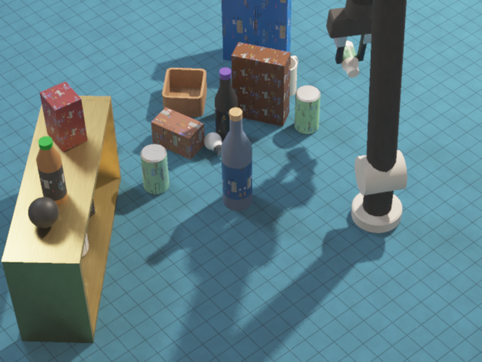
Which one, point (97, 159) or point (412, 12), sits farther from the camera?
point (412, 12)

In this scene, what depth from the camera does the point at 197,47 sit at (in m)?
3.30

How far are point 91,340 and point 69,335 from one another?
0.165 feet

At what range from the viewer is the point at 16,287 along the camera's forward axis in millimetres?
2425

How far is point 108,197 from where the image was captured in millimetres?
2856

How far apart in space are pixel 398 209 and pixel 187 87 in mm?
741

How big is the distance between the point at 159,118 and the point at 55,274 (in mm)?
712

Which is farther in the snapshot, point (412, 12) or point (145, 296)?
point (412, 12)

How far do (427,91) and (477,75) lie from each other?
16.4 centimetres

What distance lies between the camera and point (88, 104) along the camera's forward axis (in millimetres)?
2707

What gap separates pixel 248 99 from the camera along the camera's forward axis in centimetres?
302.5

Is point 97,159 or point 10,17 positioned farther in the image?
point 10,17

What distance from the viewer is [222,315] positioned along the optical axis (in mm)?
2608

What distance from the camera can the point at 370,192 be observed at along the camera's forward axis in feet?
8.83

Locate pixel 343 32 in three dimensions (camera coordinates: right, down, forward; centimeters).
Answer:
(24.9, -35.9, 272.8)

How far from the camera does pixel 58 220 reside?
96.19 inches

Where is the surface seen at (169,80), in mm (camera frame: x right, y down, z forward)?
(-200, -280, 3134)
